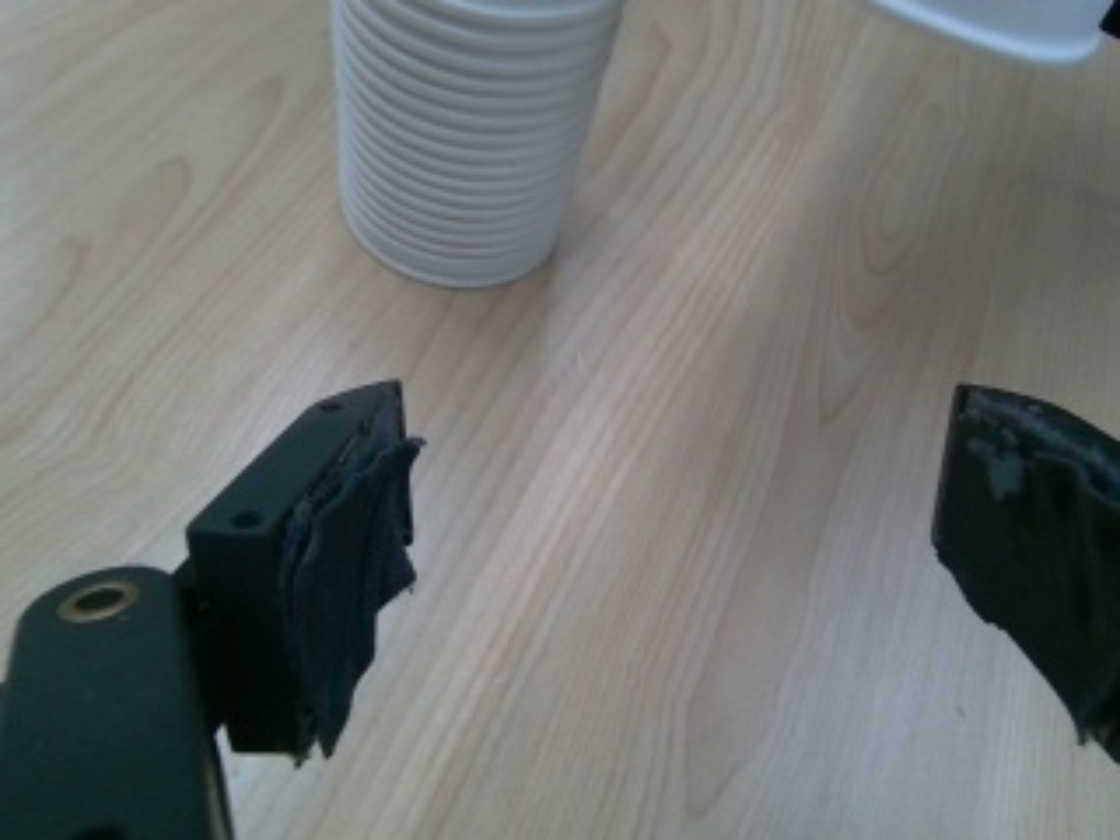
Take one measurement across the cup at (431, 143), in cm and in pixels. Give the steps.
True size ≈ 6.8 cm
Edge pixels: (341, 143), (582, 143)
Apparent size = 582 - 341 = 241 px
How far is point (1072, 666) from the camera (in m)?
0.071
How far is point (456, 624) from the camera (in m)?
0.190
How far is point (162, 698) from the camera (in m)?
0.055
